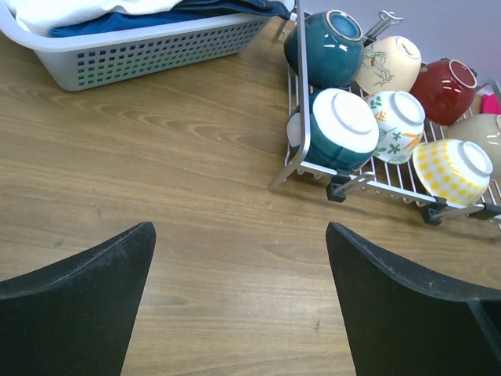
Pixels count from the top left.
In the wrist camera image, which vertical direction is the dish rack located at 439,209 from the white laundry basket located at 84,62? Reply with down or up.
down
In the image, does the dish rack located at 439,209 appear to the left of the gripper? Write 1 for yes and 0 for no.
0
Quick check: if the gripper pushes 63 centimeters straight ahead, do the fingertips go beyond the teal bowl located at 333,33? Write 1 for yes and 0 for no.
1
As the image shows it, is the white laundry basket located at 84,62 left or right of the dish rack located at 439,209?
left
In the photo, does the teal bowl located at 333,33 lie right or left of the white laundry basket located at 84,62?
right
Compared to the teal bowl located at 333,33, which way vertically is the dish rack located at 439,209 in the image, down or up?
down
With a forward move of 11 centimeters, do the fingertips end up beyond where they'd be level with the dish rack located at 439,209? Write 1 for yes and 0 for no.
0
